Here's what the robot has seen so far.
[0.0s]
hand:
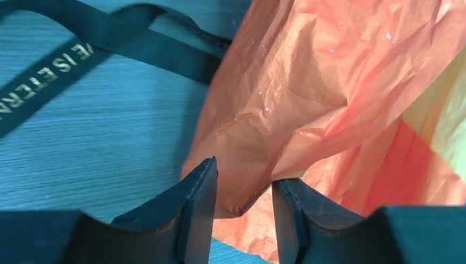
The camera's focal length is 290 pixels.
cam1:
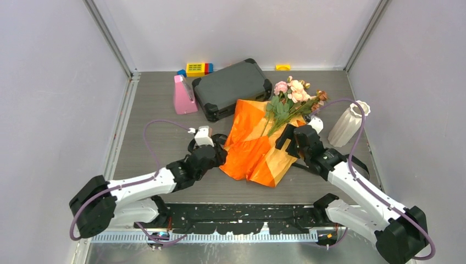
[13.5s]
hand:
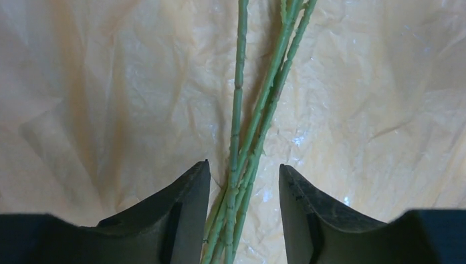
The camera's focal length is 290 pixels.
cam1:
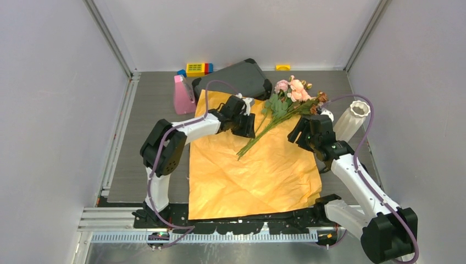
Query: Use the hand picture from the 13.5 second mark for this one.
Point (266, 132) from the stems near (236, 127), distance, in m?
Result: roughly 0.021 m
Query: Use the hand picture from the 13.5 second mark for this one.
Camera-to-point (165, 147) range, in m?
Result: roughly 0.168 m
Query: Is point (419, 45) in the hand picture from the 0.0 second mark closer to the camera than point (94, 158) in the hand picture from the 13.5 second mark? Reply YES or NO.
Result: YES
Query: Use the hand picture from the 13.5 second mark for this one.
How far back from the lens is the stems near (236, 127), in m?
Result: roughly 0.177 m
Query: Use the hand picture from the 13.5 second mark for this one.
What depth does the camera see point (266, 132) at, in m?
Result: roughly 0.185 m
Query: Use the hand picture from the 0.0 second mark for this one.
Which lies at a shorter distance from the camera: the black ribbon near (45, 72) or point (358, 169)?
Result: the black ribbon near (45, 72)
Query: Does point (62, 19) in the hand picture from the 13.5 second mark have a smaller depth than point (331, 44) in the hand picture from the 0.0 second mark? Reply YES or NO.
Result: NO
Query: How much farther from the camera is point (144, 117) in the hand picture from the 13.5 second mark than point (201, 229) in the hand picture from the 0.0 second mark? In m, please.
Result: 0.054 m
